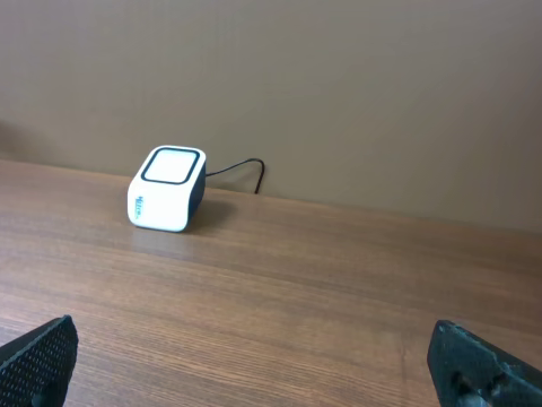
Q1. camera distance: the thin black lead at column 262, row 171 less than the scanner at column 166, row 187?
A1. no

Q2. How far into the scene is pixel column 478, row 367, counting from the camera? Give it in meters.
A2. roughly 0.077 m

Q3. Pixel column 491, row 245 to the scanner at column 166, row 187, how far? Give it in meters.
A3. roughly 0.468 m

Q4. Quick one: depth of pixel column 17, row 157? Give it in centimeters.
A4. roughly 71.3 cm

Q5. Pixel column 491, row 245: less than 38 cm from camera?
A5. no

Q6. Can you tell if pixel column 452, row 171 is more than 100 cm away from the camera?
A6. no

